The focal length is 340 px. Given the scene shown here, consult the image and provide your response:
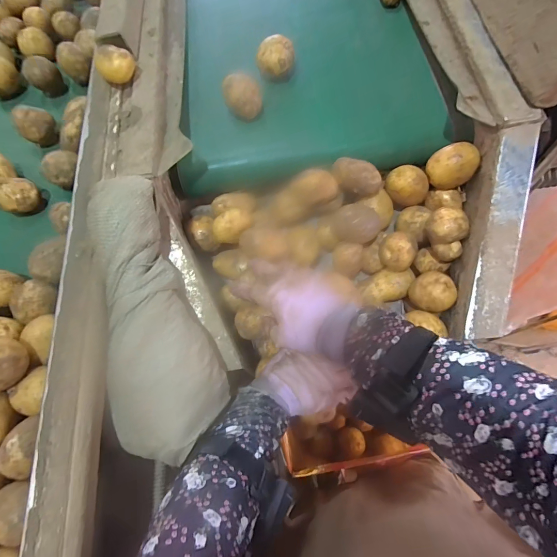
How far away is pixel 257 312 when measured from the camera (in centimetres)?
43.6

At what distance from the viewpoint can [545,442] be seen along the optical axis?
0.734 feet

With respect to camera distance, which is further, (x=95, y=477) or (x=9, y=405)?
(x=9, y=405)

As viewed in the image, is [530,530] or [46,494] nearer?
[530,530]

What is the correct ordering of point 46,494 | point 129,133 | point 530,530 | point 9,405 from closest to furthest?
point 530,530 < point 46,494 < point 9,405 < point 129,133

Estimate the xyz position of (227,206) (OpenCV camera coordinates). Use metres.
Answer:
(-0.073, -0.102, 0.474)

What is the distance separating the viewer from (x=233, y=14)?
57.2 cm

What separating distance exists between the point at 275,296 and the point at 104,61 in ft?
1.231

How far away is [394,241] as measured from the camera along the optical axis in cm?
43.6

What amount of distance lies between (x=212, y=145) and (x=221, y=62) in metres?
0.162

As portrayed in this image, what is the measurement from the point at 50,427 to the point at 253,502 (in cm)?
19.0

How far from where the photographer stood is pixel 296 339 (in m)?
0.355

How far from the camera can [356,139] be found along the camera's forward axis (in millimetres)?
477

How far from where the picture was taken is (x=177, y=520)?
25.2 cm

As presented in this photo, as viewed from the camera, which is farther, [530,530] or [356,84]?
[356,84]

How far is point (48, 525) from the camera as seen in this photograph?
26.2 cm

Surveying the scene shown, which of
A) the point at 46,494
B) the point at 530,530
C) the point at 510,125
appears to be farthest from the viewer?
the point at 510,125

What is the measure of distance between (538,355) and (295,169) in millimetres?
1232

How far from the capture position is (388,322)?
31.5cm

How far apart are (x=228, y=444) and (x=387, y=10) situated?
0.661 metres

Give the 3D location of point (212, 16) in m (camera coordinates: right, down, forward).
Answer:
(-0.112, -0.444, 0.569)

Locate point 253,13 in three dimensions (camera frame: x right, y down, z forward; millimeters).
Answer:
(-42, -452, 573)

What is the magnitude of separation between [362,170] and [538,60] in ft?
0.694
